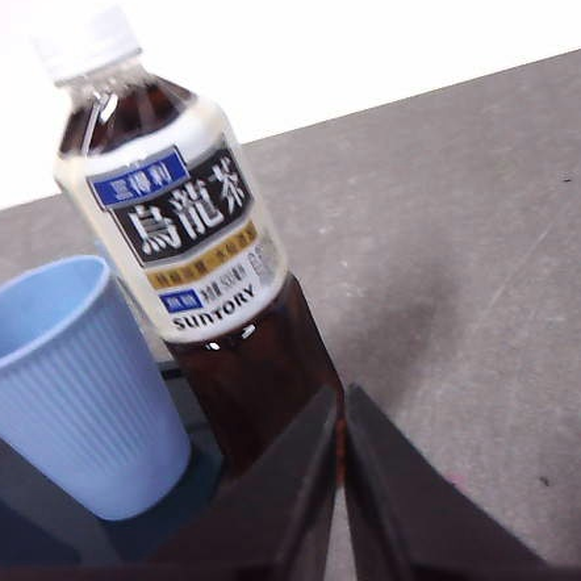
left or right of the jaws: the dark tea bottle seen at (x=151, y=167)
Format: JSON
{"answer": "left"}
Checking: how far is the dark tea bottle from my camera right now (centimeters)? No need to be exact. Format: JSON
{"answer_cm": 19}
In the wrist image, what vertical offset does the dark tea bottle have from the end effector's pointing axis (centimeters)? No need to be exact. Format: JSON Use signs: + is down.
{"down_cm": -3}
